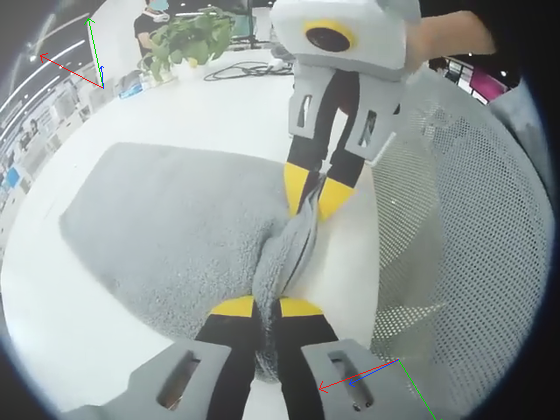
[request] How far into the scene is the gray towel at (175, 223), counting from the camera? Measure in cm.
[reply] 14.5 centimeters
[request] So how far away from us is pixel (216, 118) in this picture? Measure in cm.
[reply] 28.0 centimeters
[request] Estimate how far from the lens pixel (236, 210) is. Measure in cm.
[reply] 15.4 centimeters
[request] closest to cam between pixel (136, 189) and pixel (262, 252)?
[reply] Pixel (262, 252)
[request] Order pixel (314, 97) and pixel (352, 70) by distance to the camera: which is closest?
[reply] Pixel (352, 70)
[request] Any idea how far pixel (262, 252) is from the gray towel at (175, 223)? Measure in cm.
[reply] 8.2 centimeters
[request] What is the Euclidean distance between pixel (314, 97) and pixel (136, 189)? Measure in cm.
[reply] 20.4 centimeters
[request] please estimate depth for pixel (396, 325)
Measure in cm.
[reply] 10.4 centimeters
